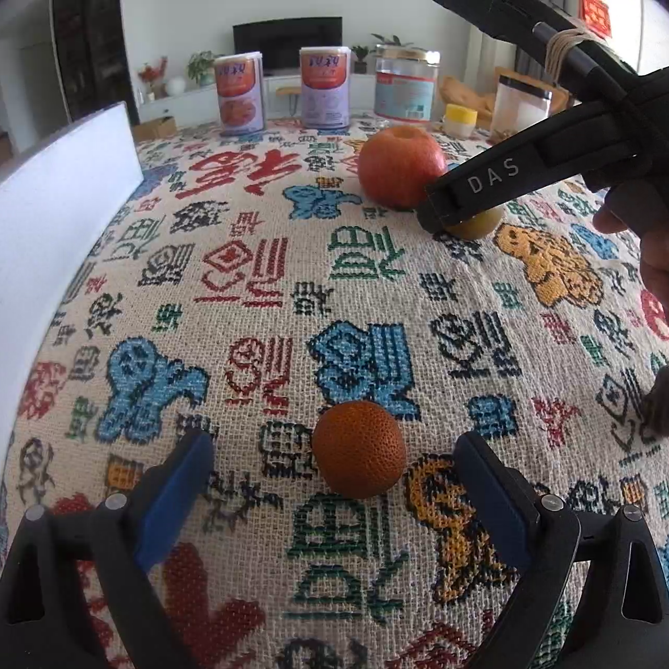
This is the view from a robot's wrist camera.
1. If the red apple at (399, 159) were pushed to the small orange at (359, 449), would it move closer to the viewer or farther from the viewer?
closer
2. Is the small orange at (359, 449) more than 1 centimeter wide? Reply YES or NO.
YES
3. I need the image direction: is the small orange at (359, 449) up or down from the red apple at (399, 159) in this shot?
down
